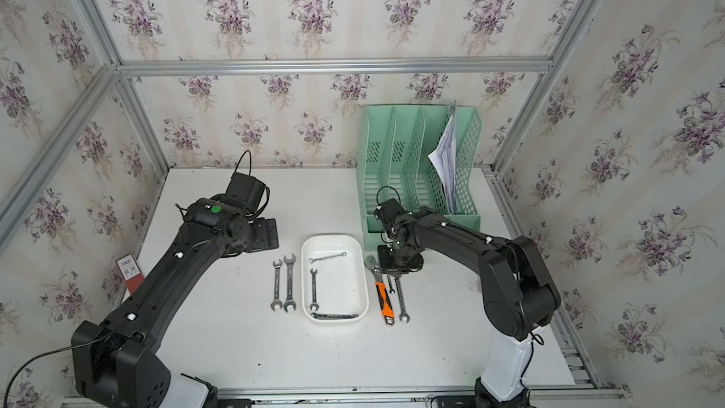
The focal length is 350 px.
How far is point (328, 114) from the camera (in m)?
1.12
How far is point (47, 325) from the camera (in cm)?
74.5
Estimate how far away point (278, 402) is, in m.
0.78
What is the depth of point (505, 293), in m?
0.50
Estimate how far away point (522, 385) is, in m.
0.63
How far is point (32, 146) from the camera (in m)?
0.72
